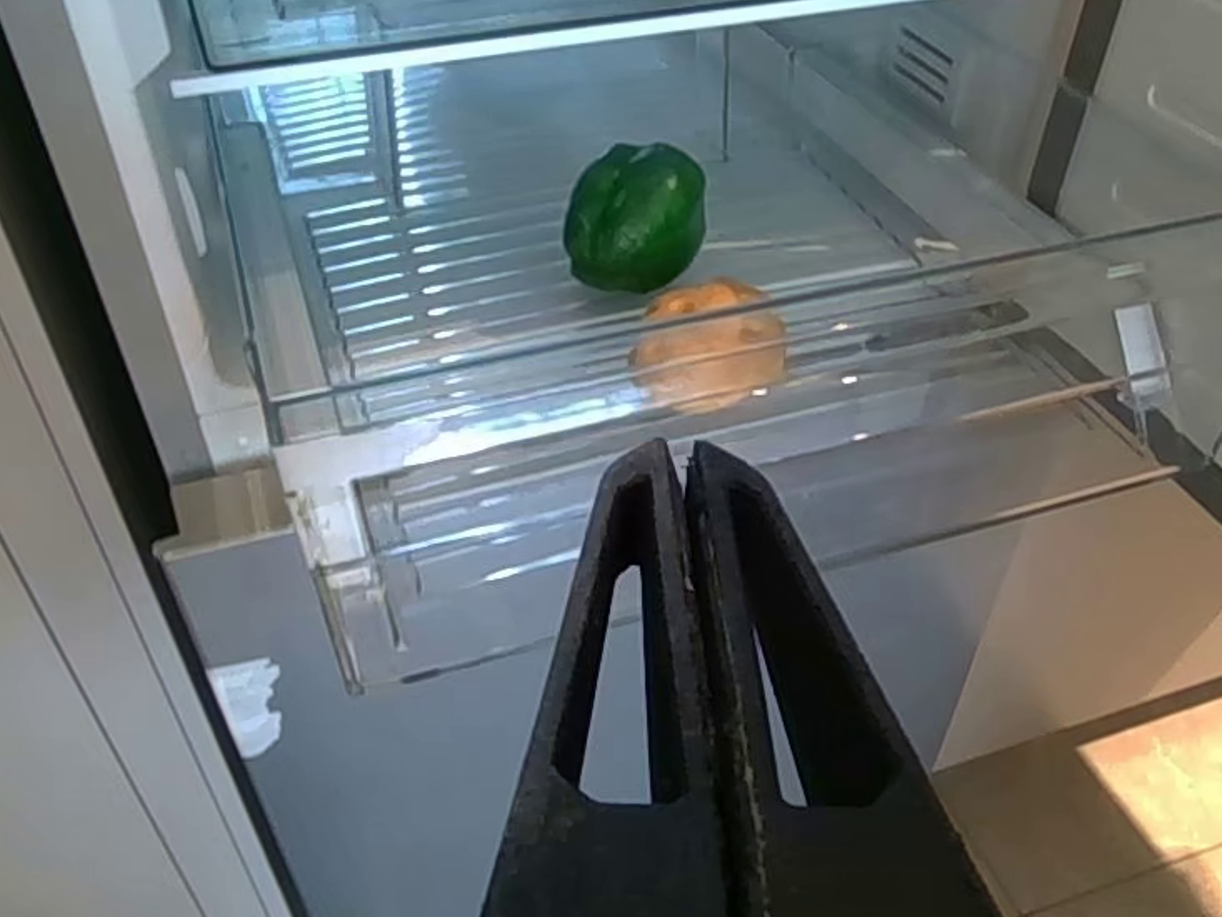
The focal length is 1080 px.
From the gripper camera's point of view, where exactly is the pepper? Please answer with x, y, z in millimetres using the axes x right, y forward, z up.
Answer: (25, 606, 163)
